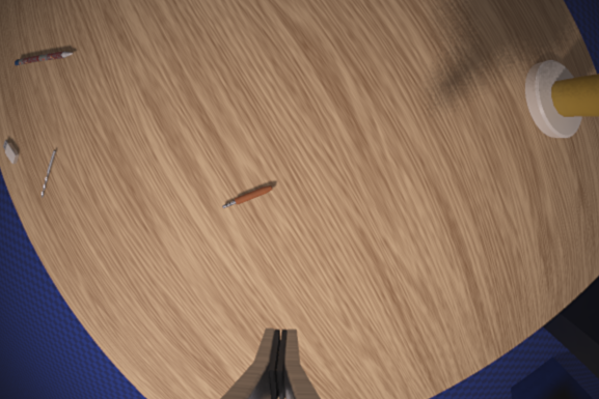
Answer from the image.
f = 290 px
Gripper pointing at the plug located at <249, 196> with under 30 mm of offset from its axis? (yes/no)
No.
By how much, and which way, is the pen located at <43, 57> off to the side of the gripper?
Roughly 311 mm to the left for the pen located at <43, 57>.
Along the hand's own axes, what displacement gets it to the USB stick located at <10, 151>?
Move 388 mm to the left, 126 mm up and 145 mm forward.
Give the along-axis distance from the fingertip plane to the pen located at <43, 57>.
Approx. 146 mm.
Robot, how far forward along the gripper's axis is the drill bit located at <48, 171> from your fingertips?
Roughly 147 mm ahead of the tips.
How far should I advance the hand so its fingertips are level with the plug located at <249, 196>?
143 mm or so.
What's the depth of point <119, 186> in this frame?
About 248 mm from the camera.
